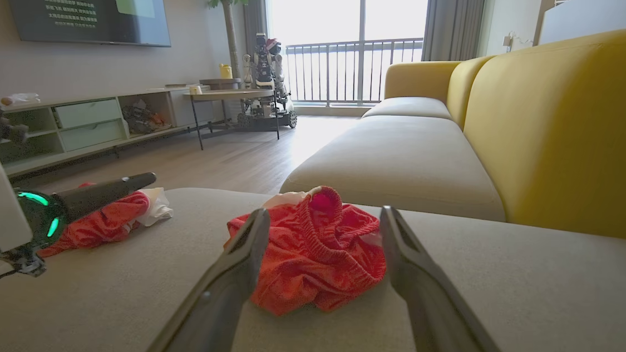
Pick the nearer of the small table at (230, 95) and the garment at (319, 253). the garment
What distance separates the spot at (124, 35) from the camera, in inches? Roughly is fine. roughly 95 inches
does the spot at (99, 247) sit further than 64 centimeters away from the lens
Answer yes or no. no
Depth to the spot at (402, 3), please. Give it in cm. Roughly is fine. roughly 357 centimeters
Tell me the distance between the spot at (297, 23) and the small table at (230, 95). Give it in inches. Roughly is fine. roughly 93 inches
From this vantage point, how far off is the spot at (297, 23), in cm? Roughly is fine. roughly 417 centimeters
